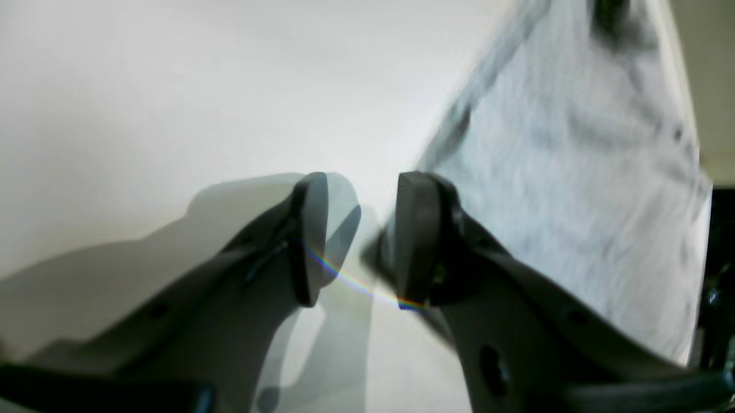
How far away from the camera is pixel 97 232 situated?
0.391 ft

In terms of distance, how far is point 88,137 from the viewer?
0.118 meters

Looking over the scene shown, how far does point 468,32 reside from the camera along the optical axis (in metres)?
0.205

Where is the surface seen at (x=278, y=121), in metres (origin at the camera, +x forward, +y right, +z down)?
(0.152, -0.047, -0.043)

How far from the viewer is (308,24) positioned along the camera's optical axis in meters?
0.159

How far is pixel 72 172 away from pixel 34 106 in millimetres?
25

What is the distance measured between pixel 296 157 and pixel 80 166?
0.083 m

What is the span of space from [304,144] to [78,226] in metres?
0.096

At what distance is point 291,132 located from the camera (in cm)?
15.5

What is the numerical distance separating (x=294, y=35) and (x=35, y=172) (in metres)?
0.120

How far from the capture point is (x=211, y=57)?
13.9 cm

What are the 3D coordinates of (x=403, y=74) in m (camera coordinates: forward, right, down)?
(0.183, 0.017, -0.080)

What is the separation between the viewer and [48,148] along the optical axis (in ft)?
0.367

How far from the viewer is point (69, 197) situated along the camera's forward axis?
4.53 inches
